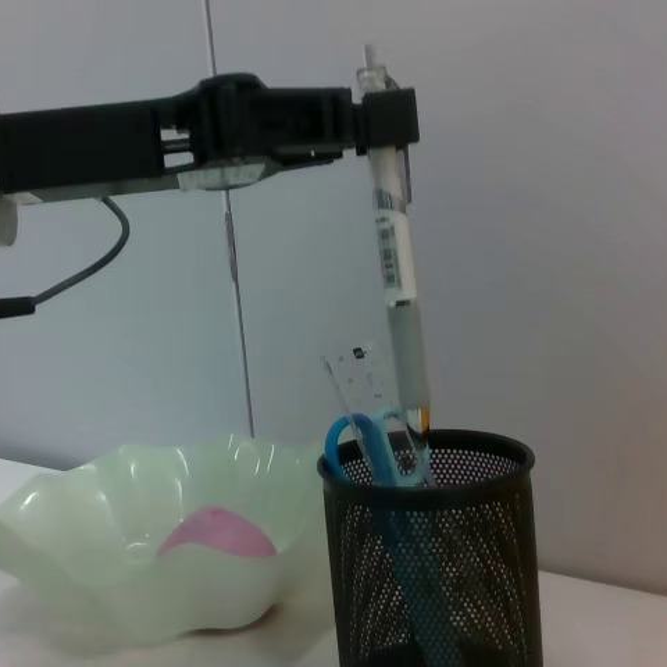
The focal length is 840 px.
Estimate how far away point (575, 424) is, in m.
0.435
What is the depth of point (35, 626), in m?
0.455
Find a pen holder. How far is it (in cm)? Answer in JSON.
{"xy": [431, 563], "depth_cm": 30.0}
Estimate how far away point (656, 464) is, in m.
0.411
